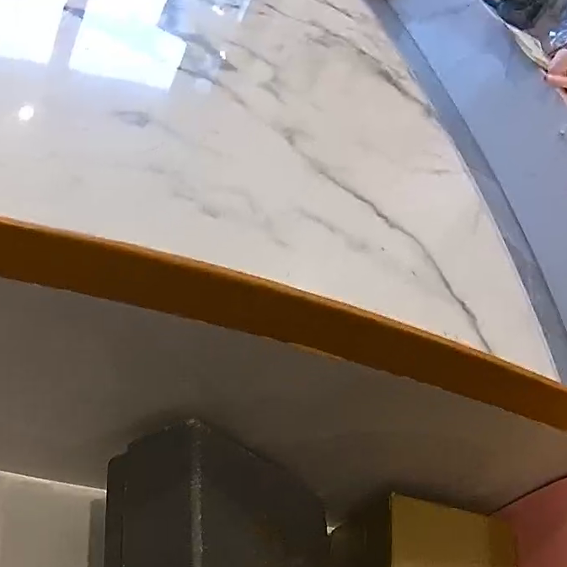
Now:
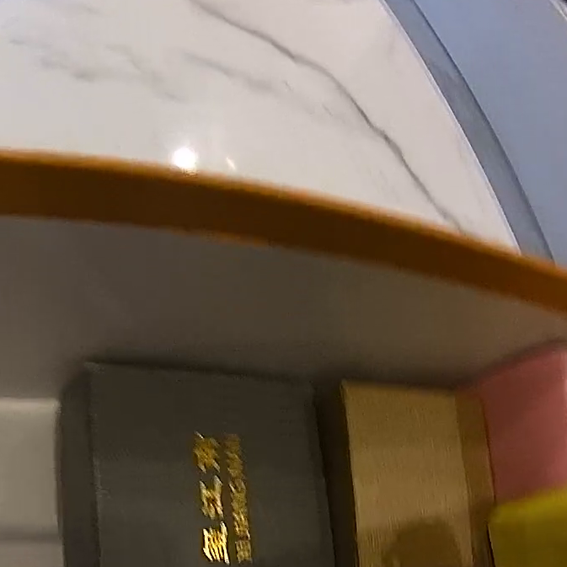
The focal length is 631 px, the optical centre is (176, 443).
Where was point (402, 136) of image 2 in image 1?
[477, 306]
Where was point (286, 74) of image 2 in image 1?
[382, 238]
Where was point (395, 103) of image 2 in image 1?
[474, 275]
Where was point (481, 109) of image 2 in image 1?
[551, 294]
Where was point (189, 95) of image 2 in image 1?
[296, 245]
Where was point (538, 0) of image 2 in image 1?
out of view
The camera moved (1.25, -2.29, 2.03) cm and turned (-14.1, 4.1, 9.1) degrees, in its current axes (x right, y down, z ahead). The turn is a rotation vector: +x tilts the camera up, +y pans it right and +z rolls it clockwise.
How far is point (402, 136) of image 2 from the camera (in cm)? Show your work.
Same point in image 1: (477, 306)
Lens distortion: too large to triangulate
Depth by eye ≈ 31.2 cm
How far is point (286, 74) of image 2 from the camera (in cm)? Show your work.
Same point in image 1: (382, 238)
Lens distortion: too large to triangulate
Depth by eye ≈ 29.5 cm
